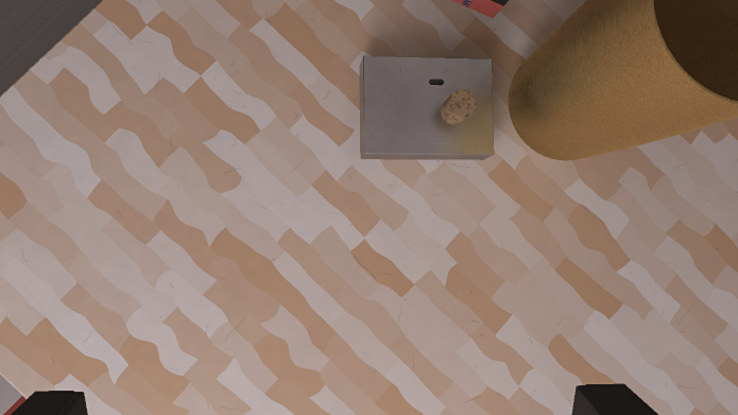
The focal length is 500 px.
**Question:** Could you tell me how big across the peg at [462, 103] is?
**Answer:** 0.018 m.

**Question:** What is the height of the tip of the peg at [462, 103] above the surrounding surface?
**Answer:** 0.018 m.

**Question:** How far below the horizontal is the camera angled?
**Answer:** 79°.

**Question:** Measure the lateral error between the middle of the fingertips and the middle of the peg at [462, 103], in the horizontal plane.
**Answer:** 0.166 m.

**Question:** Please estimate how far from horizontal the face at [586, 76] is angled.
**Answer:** 89°.

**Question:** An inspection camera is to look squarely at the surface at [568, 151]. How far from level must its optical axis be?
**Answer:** 4°.

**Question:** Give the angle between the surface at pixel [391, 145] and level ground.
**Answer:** 0°.

